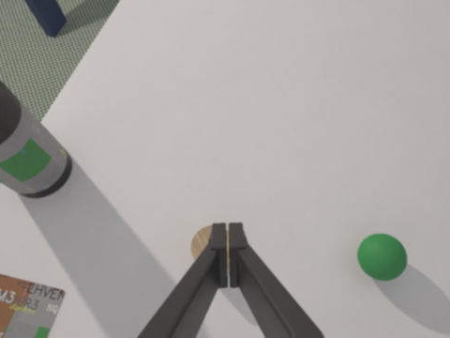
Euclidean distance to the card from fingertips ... 11 in
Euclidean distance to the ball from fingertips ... 7 in
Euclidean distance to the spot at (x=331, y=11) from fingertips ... 17 in
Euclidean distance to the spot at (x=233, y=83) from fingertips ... 11 in
